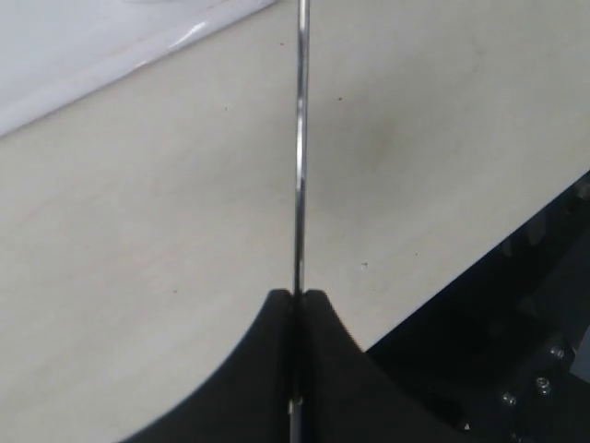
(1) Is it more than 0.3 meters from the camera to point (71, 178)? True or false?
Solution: False
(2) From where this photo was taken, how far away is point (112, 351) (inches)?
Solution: 7.4 inches
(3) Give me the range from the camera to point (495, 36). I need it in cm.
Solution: 26.4 centimeters
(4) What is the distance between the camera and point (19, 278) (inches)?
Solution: 6.5 inches
